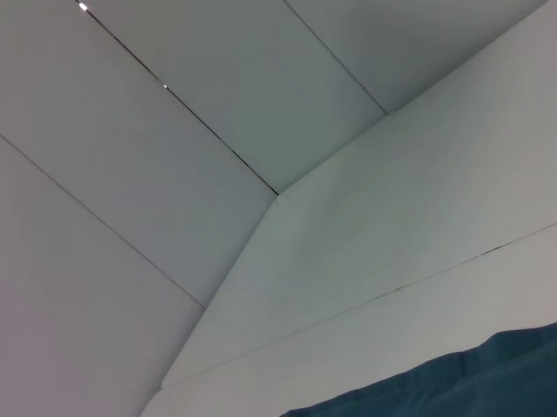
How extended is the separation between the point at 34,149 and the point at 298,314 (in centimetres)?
63.6

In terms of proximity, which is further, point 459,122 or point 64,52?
point 64,52

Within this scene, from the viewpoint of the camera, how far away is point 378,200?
79.0 centimetres

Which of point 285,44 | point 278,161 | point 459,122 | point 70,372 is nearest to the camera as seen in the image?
point 459,122

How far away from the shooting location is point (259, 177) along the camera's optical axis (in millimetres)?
1331

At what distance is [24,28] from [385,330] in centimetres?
98.0

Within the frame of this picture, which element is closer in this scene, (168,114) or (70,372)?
(70,372)

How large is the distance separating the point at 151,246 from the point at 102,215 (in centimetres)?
11.4

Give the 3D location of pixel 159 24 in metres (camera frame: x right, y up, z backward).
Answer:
(-0.267, 0.403, -1.147)

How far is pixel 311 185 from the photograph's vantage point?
3.864ft

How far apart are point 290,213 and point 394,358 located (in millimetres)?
686

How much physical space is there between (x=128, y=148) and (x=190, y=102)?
202 millimetres

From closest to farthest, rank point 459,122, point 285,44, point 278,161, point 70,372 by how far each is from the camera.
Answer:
point 459,122
point 70,372
point 285,44
point 278,161

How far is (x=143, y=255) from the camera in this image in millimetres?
1065

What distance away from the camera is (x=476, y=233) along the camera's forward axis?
0.52 meters

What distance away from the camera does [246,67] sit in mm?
1143

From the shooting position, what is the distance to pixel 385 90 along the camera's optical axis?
3.530 feet

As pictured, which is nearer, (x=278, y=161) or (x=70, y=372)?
(x=70, y=372)

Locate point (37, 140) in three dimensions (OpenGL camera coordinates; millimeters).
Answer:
(-472, 136, -1022)

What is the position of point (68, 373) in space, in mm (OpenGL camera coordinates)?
(-365, -276, -904)

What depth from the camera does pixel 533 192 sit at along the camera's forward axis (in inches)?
19.59

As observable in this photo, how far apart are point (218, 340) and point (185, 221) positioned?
1.130ft

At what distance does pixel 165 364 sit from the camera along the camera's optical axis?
1010 millimetres
